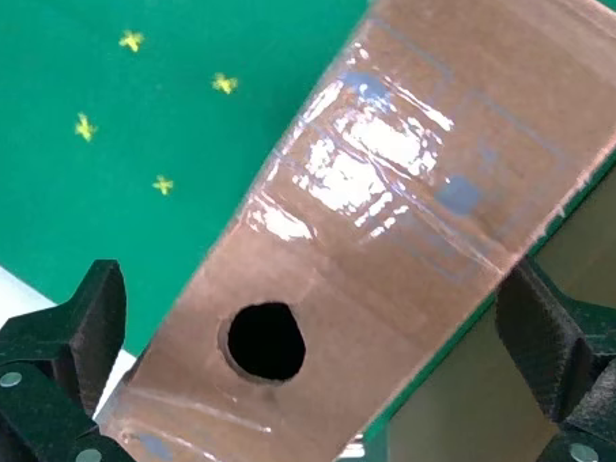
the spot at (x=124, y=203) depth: 37.7 cm.
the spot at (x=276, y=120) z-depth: 34.2 cm.
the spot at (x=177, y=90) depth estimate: 34.7 cm.
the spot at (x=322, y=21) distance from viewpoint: 32.1 cm.
